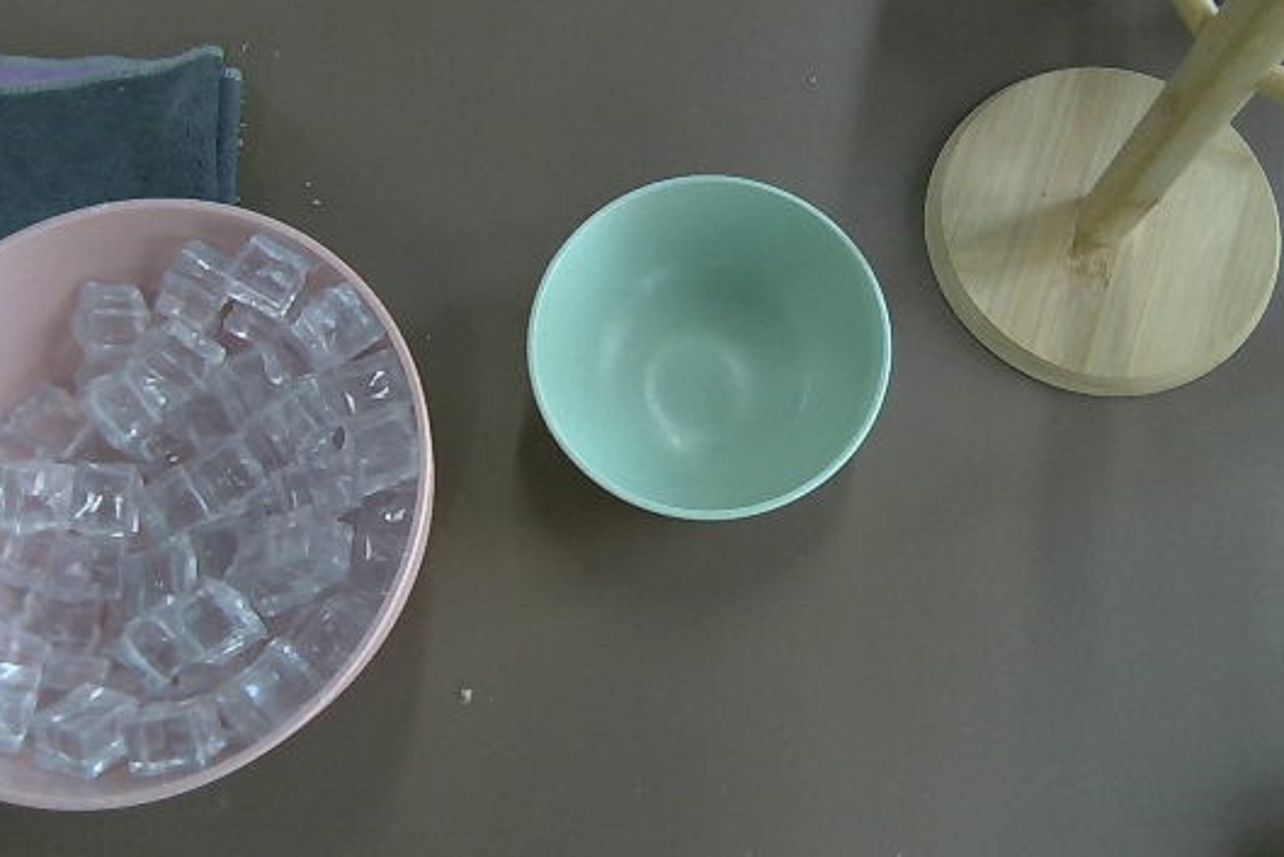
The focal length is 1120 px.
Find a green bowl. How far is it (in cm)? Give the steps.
Position in the image: (709, 328)
Opposite edges: (530, 347), (889, 347)
Apparent size = 889 - 530 = 359 px
Physical size ≈ 13.3 cm
Distance from the camera = focal length * physical size / apparent size = 1120 * 13.3 / 359 = 41.5 cm
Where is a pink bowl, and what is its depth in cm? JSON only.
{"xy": [3, 311], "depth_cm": 39.9}
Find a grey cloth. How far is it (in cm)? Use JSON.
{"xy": [44, 137], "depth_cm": 49.1}
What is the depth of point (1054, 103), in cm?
49.2
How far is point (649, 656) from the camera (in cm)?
43.8
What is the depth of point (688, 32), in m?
0.52
